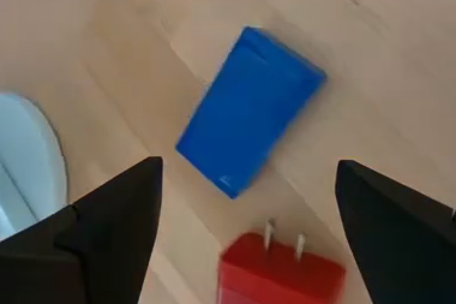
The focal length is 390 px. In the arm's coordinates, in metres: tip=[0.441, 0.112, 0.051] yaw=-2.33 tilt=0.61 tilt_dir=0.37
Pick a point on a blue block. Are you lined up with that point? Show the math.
Blue block: at (265, 83)
Going straight down, the gripper lands at: (311, 142)
Offset right in the picture ≈ -0.013 m
Offset up in the picture ≈ 0.024 m
Picture right, in the arm's axes = (cos(yaw), sin(yaw)) = (cos(-2.33), sin(-2.33)) = (-0.688, -0.725)
Picture up, in the arm's axes = (-sin(yaw), cos(yaw)) = (0.725, -0.688)
Move = offset right × picture right + offset up × picture up = -0.013 × (-0.688, -0.725) + 0.024 × (0.725, -0.688) = (0.026, -0.007) m
New position = tip + move = (0.441, 0.112) + (0.026, -0.007) = (0.467, 0.105) m
Distance to move = √(0.026² + (-0.007)²) = 0.027 m
Lined up (within 0.02 m)? 0.027 ≥ 0.02, so no
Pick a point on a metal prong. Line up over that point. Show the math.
Metal prong: at (300, 237)
Going straight down, the gripper lands at: (311, 142)
Offset right in the picture ≈ -0.003 m
Offset up in the picture ≈ -0.039 m
Picture right, in the arm's axes = (cos(yaw), sin(yaw)) = (cos(-2.33), sin(-2.33)) = (-0.688, -0.725)
Picture up, in the arm's axes = (-sin(yaw), cos(yaw)) = (0.725, -0.688)
Move = offset right × picture right + offset up × picture up = -0.003 × (-0.688, -0.725) + (-0.039) × (0.725, -0.688) = (-0.026, 0.029) m
New position = tip + move = (0.441, 0.112) + (-0.026, 0.029) = (0.415, 0.141) m
Distance to move = √((-0.026)² + 0.029²) = 0.039 m
Lined up to begin with (within 0.02 m)? 0.039 ≥ 0.02, so no
